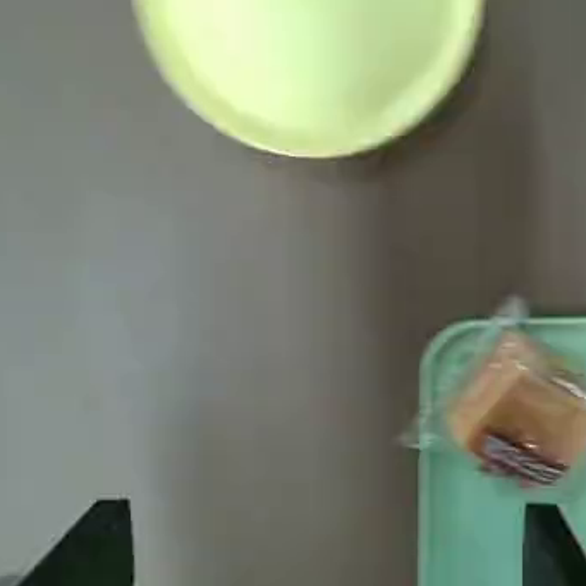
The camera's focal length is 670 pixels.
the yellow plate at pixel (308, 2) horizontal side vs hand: left
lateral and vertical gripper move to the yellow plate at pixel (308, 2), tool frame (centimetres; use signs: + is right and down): [-3, -19]
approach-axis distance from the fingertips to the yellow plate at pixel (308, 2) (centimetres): 24
